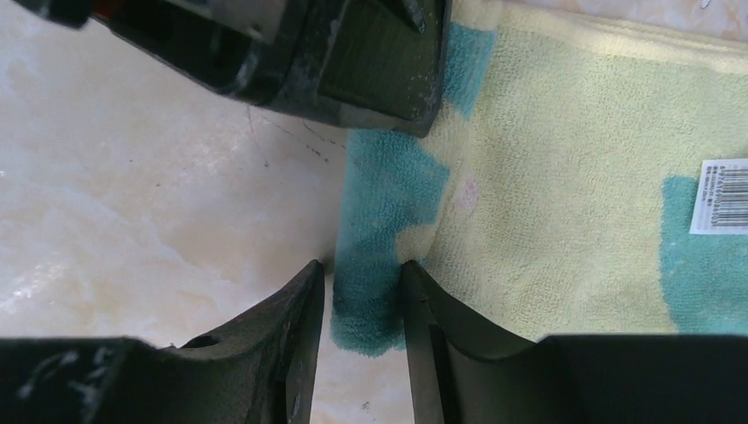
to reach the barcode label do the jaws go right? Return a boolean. true
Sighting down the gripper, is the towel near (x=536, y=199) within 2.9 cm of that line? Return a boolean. false
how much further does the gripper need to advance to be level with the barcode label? 1.8 cm
